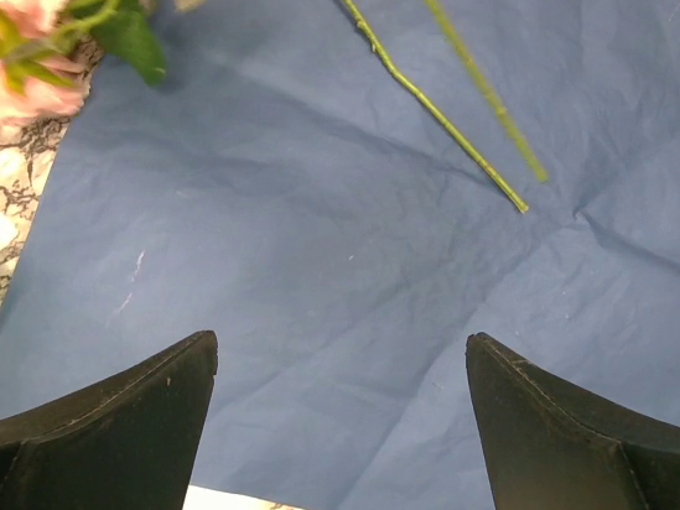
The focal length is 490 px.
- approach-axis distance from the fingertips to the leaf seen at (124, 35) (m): 0.199
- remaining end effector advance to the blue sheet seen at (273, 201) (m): 0.176
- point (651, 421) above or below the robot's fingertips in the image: below
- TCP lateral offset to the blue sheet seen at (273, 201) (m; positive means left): +0.053
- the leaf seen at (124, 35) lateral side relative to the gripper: left
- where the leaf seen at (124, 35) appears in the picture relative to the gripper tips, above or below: above
